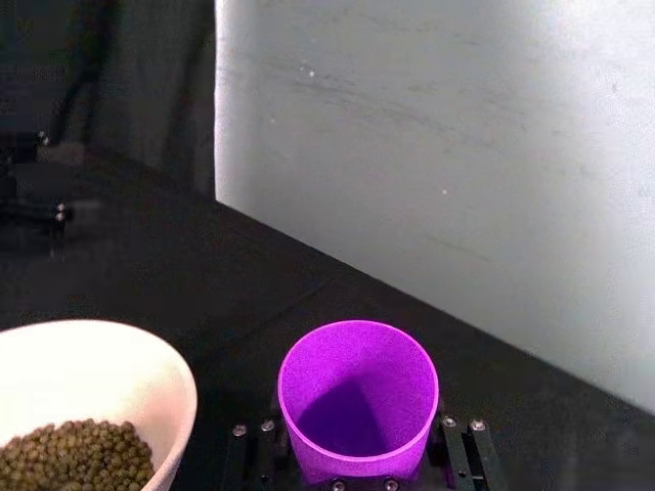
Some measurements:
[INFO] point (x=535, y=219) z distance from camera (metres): 0.636
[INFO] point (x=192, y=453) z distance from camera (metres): 0.261
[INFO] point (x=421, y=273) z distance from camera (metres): 0.783
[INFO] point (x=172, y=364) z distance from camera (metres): 0.220
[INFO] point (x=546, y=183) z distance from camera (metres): 0.612
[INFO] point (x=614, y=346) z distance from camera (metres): 0.628
